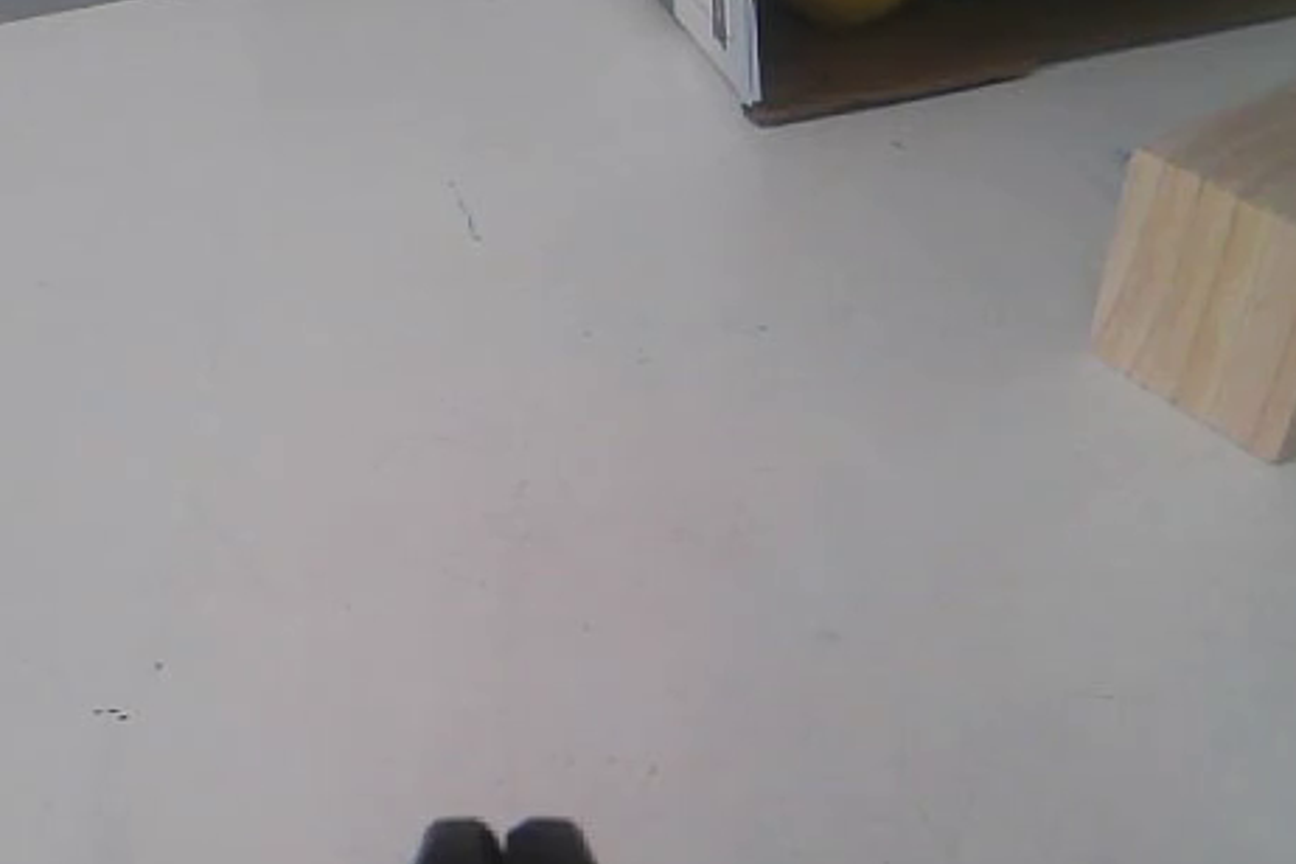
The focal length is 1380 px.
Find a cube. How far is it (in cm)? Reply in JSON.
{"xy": [1249, 262], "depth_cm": 36.5}
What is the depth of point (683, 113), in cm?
56.8
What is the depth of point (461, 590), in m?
0.371
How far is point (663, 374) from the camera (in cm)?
43.7
